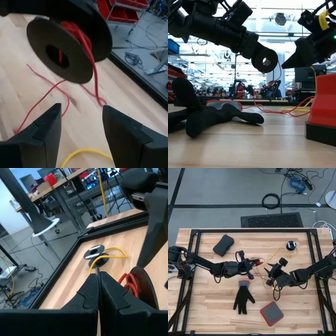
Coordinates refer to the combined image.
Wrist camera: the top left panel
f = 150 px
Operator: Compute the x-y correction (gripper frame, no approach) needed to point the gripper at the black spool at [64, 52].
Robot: Correction is 0.5in left and 1.5in up.
